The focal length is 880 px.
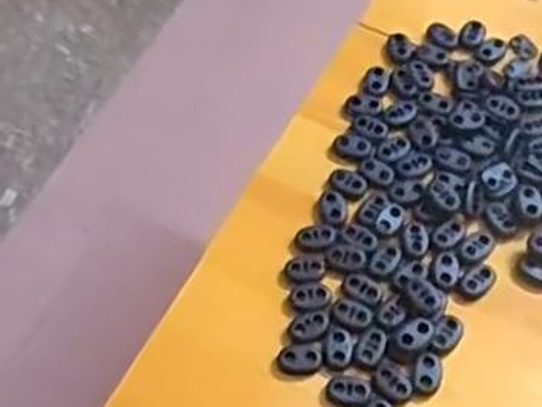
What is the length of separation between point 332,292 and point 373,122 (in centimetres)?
11.2

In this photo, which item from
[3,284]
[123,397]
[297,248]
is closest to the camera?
[123,397]

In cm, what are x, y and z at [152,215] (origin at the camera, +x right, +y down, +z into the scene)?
(-14.9, 1.6, 111.6)

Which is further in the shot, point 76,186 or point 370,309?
point 76,186

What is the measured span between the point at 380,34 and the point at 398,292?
0.173 meters

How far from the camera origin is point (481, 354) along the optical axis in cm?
43.4

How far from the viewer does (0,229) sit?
104.1 centimetres

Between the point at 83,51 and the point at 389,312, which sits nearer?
the point at 389,312

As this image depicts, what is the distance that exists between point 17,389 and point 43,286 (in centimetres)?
12.2

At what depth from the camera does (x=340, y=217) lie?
1.557ft

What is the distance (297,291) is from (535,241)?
0.126m

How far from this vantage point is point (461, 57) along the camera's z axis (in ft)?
1.742

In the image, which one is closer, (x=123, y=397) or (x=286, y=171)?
(x=123, y=397)

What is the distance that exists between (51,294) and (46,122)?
9.38 inches

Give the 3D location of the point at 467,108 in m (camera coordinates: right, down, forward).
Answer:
(0.113, -0.055, 0.509)

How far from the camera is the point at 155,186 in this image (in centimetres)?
112.1

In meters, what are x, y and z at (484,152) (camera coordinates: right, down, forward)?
(0.119, -0.028, 0.491)

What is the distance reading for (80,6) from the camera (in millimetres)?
1242

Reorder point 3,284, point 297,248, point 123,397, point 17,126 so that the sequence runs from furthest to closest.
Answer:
point 17,126, point 3,284, point 297,248, point 123,397

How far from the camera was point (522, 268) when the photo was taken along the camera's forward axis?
45.7cm

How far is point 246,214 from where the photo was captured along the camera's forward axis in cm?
47.4

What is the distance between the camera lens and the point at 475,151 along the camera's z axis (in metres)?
0.493

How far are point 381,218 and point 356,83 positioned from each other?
0.308 feet
